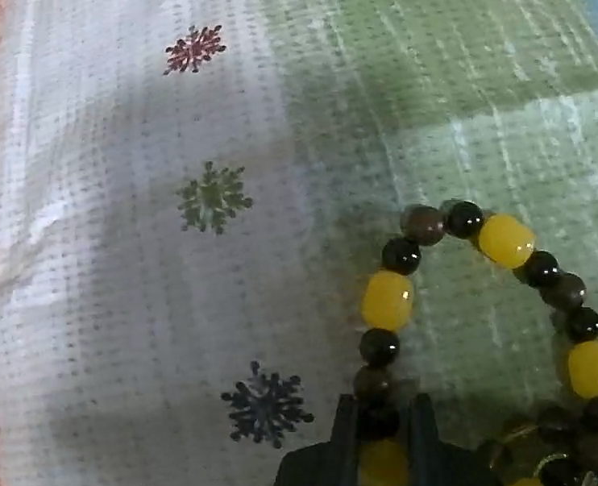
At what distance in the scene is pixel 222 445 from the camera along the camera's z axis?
116mm

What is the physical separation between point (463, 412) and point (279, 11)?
5.33 inches

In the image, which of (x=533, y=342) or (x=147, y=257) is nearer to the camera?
(x=533, y=342)

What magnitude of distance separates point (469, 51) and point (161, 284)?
0.113 metres

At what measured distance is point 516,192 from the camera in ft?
0.404

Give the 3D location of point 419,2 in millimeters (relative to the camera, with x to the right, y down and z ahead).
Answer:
(36, -80, 147)

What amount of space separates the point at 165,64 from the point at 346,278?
0.313 feet

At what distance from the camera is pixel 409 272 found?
0.121 metres

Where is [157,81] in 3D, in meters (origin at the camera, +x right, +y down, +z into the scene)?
(-0.048, -0.054, 0.154)

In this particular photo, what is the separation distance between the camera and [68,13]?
0.175m

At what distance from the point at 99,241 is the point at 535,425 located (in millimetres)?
130

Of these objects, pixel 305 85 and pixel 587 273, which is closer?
pixel 587 273

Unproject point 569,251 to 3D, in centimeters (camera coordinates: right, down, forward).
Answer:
(7.1, 0.1, 11.7)

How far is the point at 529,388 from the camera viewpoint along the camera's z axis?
0.109 meters

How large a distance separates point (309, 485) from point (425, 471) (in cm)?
2.2

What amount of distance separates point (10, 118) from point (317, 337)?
0.143 m

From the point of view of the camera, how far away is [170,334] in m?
0.127

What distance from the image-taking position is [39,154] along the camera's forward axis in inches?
6.07

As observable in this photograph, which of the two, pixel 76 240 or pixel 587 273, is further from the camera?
pixel 76 240

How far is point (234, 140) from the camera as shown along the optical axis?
0.141 metres

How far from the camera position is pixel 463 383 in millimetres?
113
